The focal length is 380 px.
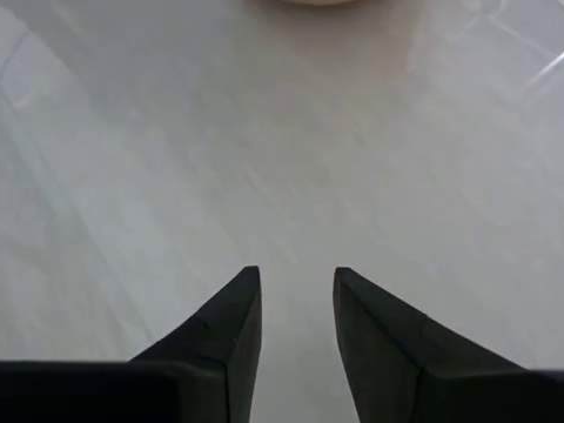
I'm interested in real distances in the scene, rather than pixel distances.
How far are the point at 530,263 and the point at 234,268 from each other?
0.149 meters

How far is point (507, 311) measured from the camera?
189mm

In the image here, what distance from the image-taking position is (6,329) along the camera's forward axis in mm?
189

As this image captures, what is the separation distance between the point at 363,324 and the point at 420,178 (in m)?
0.154

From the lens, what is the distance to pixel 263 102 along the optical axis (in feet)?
0.772

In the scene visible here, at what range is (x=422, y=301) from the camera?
191mm

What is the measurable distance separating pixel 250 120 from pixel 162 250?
0.093 meters

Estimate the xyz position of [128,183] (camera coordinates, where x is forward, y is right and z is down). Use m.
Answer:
(0.218, -0.090, -0.016)

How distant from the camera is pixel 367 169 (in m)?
0.218

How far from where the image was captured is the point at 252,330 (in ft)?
0.251

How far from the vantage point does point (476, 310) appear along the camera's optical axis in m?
0.189

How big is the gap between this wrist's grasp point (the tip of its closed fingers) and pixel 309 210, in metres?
0.102

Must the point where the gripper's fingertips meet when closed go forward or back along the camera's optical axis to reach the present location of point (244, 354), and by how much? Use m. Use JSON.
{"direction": "back", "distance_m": 0.040}

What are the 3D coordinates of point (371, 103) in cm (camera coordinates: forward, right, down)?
(23.3, 5.4, -6.5)

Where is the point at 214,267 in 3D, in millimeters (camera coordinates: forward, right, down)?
(200, -36, 29)

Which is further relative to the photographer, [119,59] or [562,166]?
[119,59]

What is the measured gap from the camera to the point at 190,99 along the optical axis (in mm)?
238

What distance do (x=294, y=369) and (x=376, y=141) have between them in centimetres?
13.2

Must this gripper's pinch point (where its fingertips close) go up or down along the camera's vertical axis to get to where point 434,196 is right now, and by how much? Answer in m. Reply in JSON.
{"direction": "up", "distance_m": 0.027}

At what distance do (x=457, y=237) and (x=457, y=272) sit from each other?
0.018 m

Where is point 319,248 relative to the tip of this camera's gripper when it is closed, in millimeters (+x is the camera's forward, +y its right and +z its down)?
(93, 15, 0)

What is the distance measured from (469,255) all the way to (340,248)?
2.56 inches

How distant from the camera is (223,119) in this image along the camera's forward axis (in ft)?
0.761

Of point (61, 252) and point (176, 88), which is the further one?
point (176, 88)

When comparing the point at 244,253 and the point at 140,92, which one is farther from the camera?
the point at 140,92
